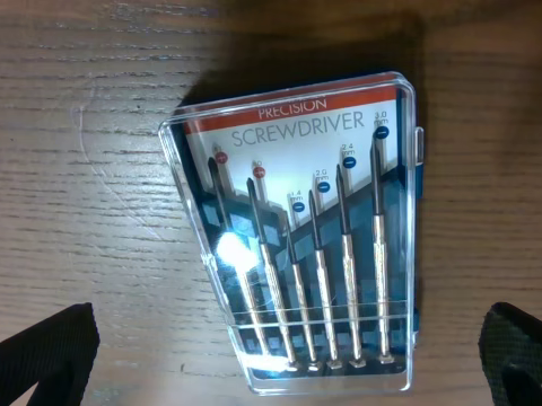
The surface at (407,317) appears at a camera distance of 15cm.
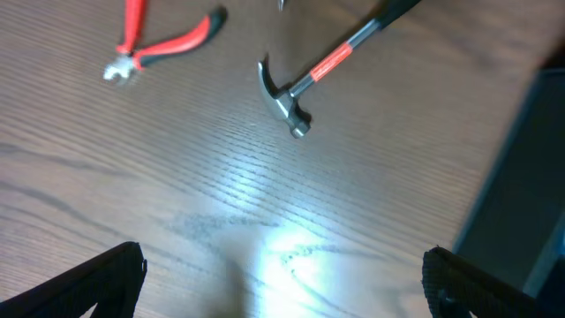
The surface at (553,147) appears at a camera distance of 19cm.
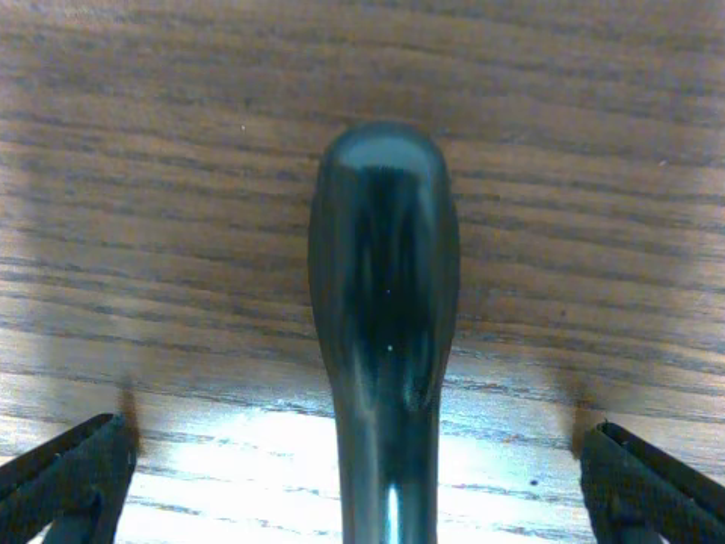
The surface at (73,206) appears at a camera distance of 9cm.
